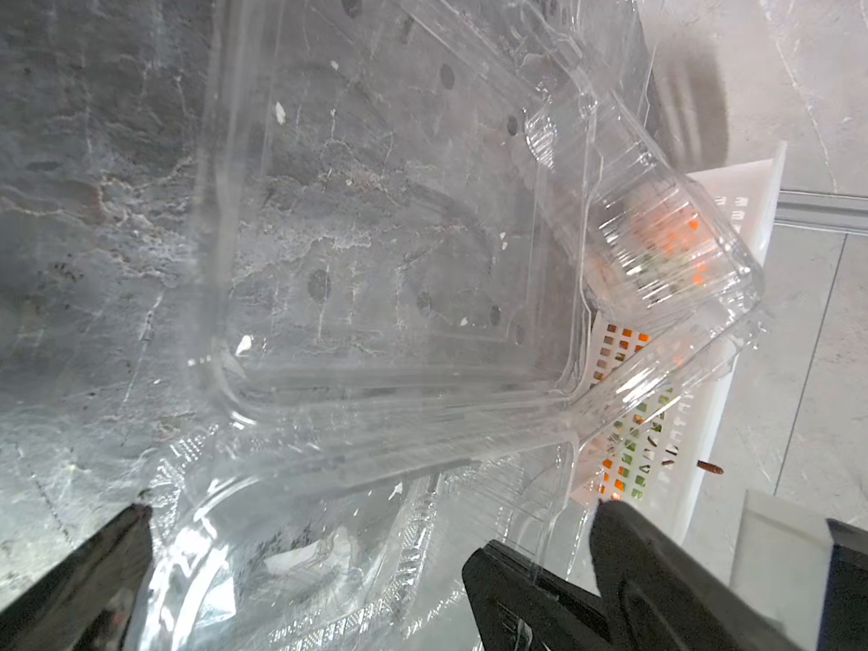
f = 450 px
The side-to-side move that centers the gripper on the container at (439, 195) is 0.029 m to the right.
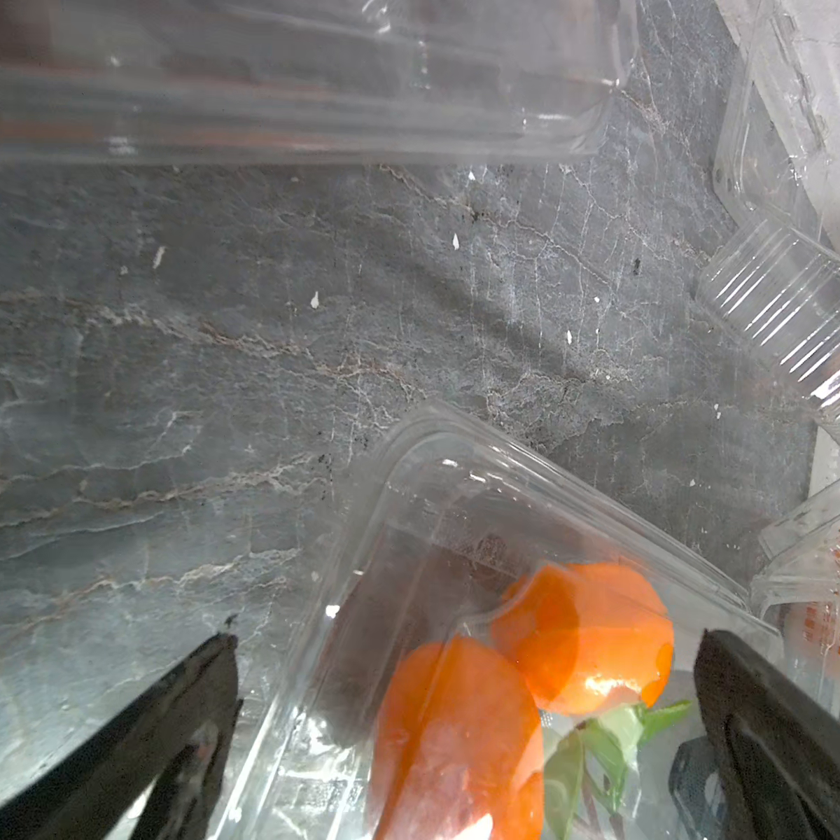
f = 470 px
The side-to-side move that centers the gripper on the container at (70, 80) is 0.088 m to the left.
